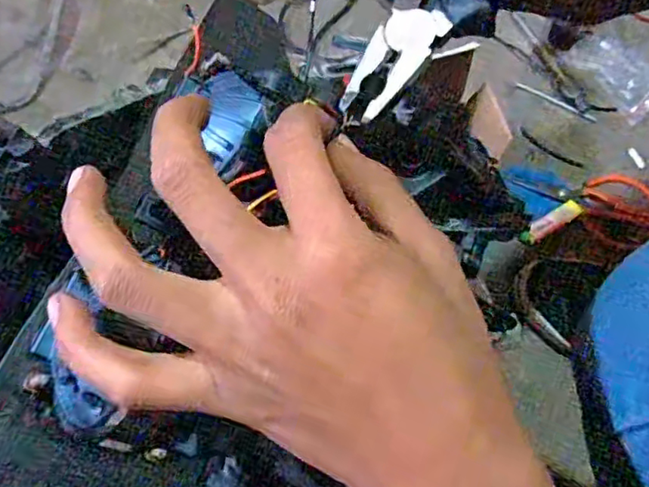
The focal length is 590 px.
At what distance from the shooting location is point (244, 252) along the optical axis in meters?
0.179

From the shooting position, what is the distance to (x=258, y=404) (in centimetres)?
18.9

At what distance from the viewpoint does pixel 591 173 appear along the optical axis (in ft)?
2.373

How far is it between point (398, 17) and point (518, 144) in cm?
54.1

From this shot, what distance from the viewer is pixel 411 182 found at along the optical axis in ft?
1.063

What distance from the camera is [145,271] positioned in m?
0.181

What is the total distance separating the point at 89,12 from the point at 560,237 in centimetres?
69.7

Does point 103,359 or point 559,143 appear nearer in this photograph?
point 103,359

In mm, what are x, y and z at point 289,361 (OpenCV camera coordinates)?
(-11, 37, 183)

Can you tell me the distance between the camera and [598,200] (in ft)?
2.319

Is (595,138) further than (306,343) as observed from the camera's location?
Yes

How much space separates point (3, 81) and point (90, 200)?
2.322ft

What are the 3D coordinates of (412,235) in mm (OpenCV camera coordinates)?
(31, -3, 209)

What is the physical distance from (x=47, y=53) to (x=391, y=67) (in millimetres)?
678

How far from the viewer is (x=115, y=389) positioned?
0.182 m

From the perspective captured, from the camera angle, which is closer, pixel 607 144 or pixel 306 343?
pixel 306 343

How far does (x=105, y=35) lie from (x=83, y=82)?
9.8 cm

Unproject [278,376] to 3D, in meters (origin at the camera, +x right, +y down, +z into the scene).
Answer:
(-0.014, 0.042, 0.185)

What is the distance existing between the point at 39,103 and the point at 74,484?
0.601m

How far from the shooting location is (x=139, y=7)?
832 millimetres

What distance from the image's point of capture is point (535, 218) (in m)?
0.685
